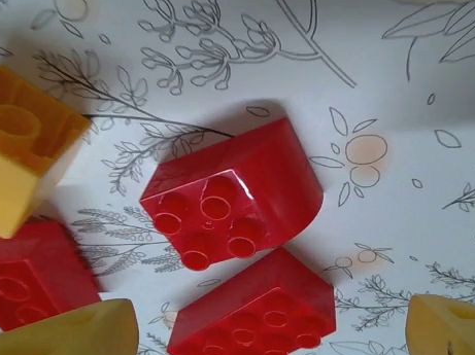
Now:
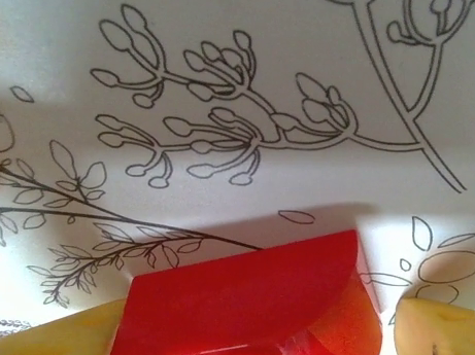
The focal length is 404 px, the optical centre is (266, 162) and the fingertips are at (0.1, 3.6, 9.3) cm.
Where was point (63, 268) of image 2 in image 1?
[122, 160]
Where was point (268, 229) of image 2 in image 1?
[241, 122]
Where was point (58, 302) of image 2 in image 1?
[119, 190]
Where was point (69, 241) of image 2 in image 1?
[126, 138]
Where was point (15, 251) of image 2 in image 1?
[95, 148]
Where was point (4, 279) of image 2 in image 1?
[88, 171]
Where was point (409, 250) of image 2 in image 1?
[334, 135]
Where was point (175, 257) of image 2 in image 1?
[189, 148]
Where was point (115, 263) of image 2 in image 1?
[153, 155]
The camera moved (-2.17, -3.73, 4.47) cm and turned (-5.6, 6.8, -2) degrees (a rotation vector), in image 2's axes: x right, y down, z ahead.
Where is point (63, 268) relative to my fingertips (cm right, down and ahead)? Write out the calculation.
Match in image 1: (122, 160)
Lens distortion: small
Corrected for the turn = (122, 160) rotated by (5.6, -6.8, 2) degrees = (65, 113)
Disparity in y = 113 - 268 = -155 px
Pixels from centre = 113 - 162 = -49 px
Depth = (focal length * move down - pixels from centre * move ahead) / disparity = (404 * (-3.73) - (-49) * 4.47) / (-155) = (-1506.92 - (-219.03)) / (-155) = -1287.89 / (-155) = 8.3 cm
Right of the camera = (x - centre x) * depth / focal length = (63 - 266) * 8.3 / 404 = -4.2 cm
Down from the camera = (y - centre y) * depth / focal length = (268 - 162) * 8.3 / 404 = 2.2 cm
From the fingertips = (right, down, depth) - fingertips = (-4.2, 2.2, 8.3) - (0.1, 3.6, 9.3) = (-4.3, -1.4, -1.0) cm
Would closing now pinch that exact spot? maybe
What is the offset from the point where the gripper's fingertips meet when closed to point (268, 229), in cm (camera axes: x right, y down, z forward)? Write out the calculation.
Match in image 1: (241, 122)
Lens distortion: small
Corrected for the turn = (241, 122) rotated by (5.6, -6.8, 2) degrees = (194, 79)
Disparity in y = 79 - 229 = -150 px
Pixels from centre = 79 - 162 = -83 px
Depth = (focal length * move down - pixels from centre * move ahead) / disparity = (404 * (-3.73) - (-83) * 4.47) / (-150) = (-1506.92 - (-371.01)) / (-150) = -1135.91 / (-150) = 7.6 cm
Right of the camera = (x - centre x) * depth / focal length = (268 - 266) * 7.6 / 404 = 0.0 cm
Down from the camera = (y - centre y) * depth / focal length = (229 - 162) * 7.6 / 404 = 1.3 cm
From the fingertips = (right, down, depth) - fingertips = (0.0, 1.3, 7.6) - (0.1, 3.6, 9.3) = (-0.1, -2.3, -1.7) cm
Would closing now pinch that exact spot? no
